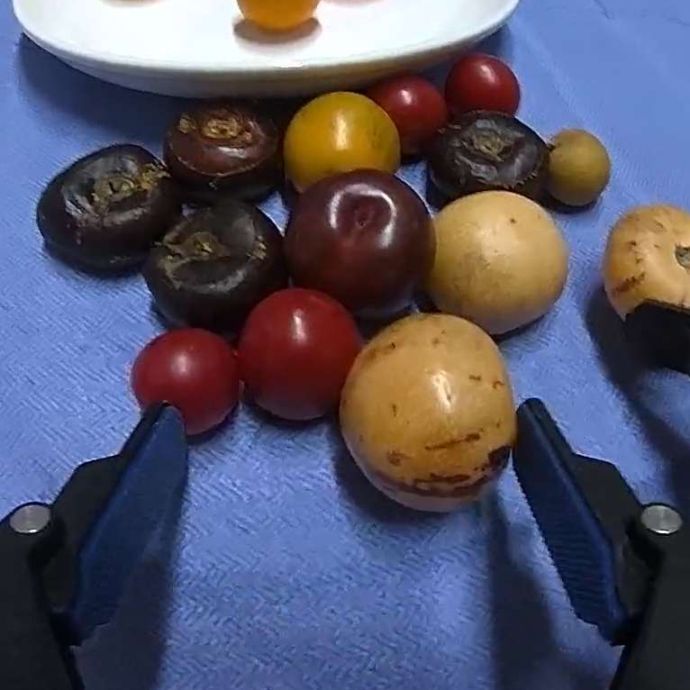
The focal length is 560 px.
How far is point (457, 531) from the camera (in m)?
0.126
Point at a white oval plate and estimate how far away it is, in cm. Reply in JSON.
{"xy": [131, 30], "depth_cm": 23.4}
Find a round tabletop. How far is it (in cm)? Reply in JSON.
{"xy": [662, 84], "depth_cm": 26.1}
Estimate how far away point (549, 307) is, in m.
0.152
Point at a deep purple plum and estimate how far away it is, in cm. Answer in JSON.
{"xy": [360, 241], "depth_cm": 13.5}
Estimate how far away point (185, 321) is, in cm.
14.0
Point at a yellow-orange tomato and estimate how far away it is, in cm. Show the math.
Location: (342, 140)
Opposite edges: (283, 148), (395, 126)
Size in pixels = √((395 − 283)² + (148 − 126)²) = 114 px
Physical size ≈ 3.5 cm
Depth = focal length × physical size / size in pixels = 560 × 3.5 / 114 = 17.2 cm
